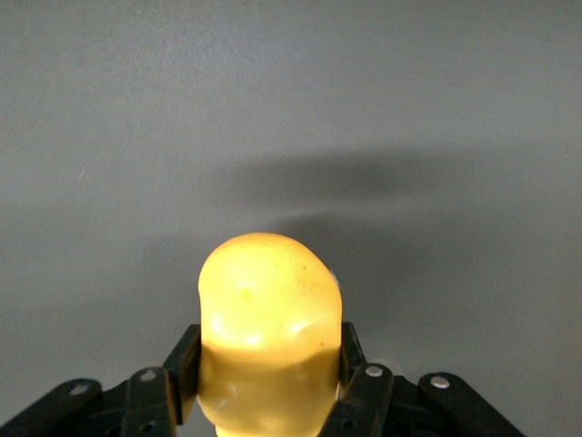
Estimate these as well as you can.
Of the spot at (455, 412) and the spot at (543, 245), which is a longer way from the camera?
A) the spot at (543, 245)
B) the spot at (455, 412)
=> A
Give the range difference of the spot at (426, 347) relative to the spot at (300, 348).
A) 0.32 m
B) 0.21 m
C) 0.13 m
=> C
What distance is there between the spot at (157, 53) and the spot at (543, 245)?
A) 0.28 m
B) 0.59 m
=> A
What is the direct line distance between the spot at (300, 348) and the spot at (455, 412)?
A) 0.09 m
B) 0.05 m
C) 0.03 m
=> B
